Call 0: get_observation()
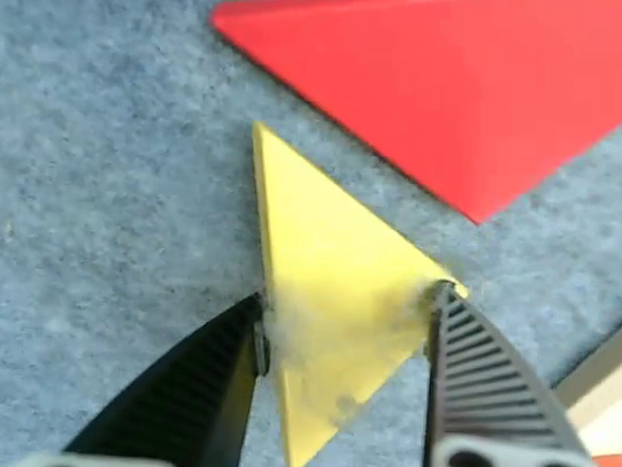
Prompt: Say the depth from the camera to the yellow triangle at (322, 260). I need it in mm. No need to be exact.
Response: 109 mm

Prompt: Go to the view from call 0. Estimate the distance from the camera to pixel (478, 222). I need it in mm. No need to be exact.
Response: 106 mm

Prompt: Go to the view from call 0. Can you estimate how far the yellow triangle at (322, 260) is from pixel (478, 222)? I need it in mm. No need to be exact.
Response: 33 mm

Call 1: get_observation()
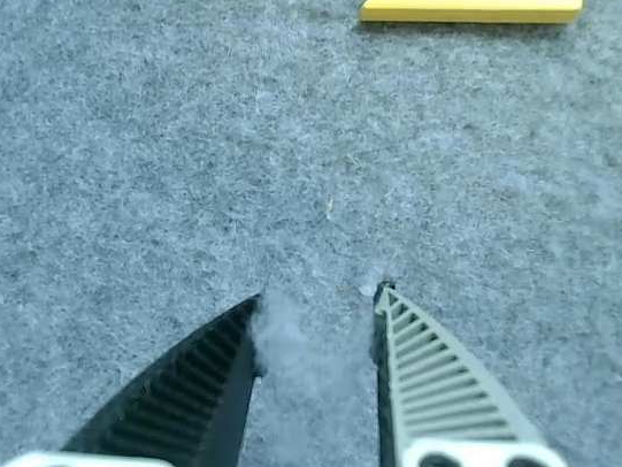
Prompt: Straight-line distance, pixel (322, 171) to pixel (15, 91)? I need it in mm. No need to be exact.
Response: 114 mm

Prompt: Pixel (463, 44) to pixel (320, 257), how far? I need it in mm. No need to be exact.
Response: 84 mm

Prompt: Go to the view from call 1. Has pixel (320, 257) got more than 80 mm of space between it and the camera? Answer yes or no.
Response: yes

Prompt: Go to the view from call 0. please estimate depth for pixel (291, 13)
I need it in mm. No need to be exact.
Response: 84 mm

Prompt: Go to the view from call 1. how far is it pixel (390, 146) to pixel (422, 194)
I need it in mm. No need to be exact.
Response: 19 mm

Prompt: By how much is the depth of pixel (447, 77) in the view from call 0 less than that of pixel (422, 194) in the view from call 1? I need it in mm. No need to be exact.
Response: 80 mm

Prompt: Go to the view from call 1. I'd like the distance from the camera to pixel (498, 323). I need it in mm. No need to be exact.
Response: 163 mm

